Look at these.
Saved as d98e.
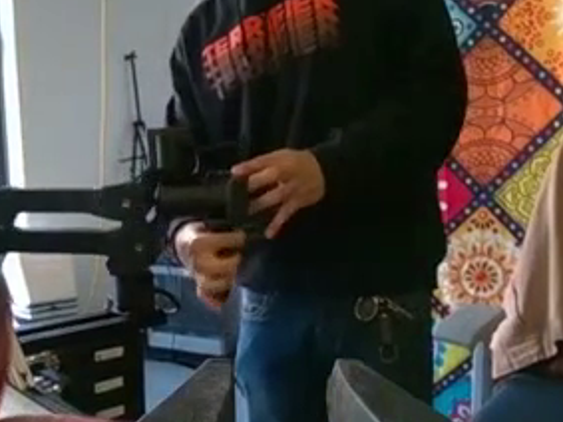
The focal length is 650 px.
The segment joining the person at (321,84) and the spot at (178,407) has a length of seventy-one centimetres.
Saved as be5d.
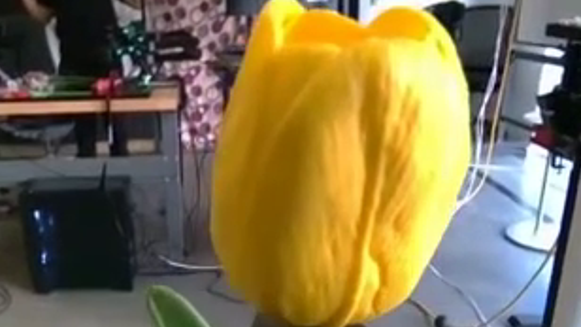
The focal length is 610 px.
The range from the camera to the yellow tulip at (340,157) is nine centimetres.
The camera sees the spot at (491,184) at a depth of four hundred eight centimetres.
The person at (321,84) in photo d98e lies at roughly seventy-seven centimetres from the camera.
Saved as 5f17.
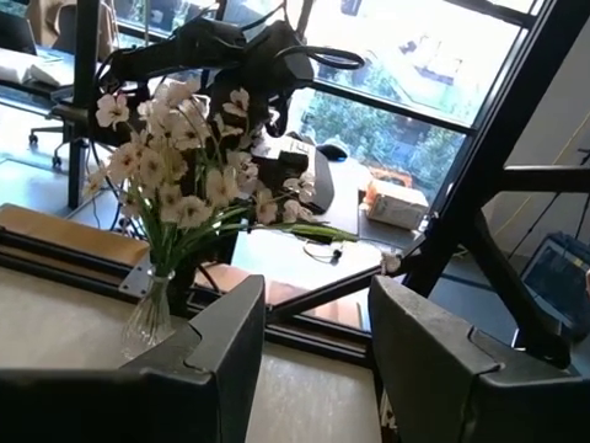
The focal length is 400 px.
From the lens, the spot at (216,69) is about forty-six centimetres away.
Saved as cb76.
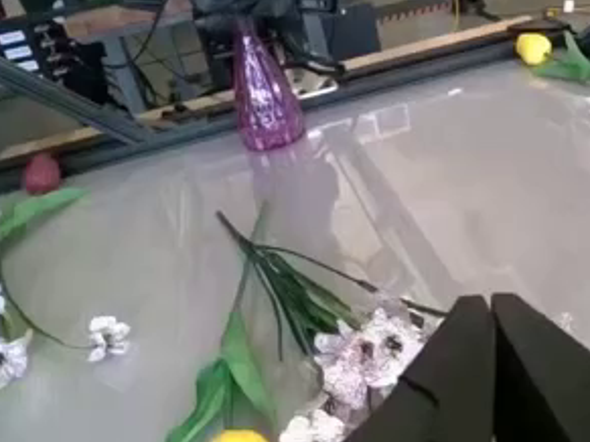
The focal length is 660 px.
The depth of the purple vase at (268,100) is sixty-seven centimetres.
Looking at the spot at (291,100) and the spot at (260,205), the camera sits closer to the spot at (260,205).
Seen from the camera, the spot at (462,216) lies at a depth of forty-seven centimetres.
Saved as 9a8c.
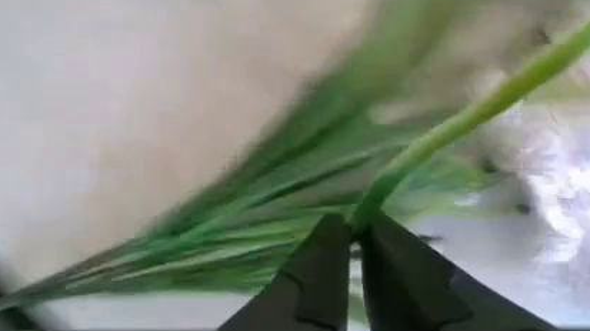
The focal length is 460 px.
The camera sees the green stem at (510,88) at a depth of eleven centimetres.
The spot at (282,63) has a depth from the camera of fourteen centimetres.
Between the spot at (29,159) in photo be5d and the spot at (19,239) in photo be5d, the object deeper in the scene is the spot at (19,239) in photo be5d.
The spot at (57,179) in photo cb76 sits seventy-two centimetres from the camera.
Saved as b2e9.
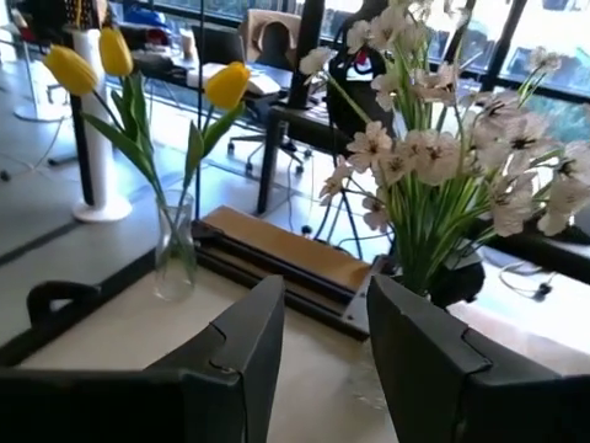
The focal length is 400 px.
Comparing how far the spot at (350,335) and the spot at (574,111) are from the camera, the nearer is the spot at (350,335).
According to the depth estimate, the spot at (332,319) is fifty-three centimetres from the camera.
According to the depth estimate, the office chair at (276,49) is two hundred seventy centimetres from the camera.
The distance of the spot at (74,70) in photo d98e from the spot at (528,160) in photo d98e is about two hundred twenty centimetres.
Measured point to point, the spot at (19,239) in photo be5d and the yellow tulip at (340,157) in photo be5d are three hundred forty-five centimetres apart.
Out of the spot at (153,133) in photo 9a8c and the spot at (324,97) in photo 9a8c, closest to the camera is the spot at (324,97) in photo 9a8c.
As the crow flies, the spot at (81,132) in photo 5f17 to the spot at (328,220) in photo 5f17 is sixty-two centimetres.
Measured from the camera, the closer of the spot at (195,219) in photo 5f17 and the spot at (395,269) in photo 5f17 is the spot at (195,219) in photo 5f17.
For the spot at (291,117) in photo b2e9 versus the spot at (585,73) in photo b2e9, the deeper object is the spot at (585,73) in photo b2e9.
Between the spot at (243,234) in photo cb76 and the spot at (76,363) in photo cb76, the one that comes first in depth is the spot at (76,363) in photo cb76.
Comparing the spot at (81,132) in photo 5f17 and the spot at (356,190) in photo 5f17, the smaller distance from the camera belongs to the spot at (81,132) in photo 5f17.
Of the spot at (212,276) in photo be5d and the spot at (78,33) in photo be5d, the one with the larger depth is the spot at (78,33) in photo be5d.
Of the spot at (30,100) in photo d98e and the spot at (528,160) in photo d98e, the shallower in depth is the spot at (528,160) in photo d98e.
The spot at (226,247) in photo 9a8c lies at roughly fifteen centimetres from the camera.
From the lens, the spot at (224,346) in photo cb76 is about thirty-nine centimetres away.
